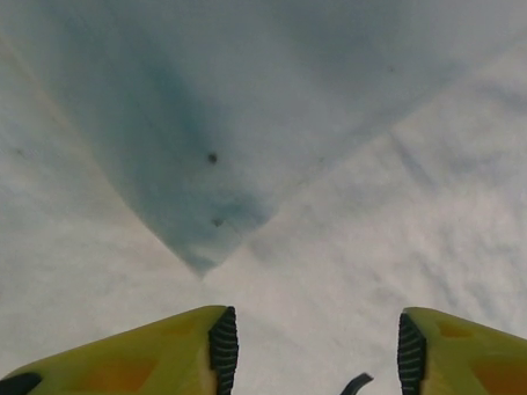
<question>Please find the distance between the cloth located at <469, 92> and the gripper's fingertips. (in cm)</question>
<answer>Around 8.9 cm, I'd say.</answer>
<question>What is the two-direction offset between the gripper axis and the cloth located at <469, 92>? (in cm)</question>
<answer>Move 4.8 cm right and 2.9 cm up.</answer>
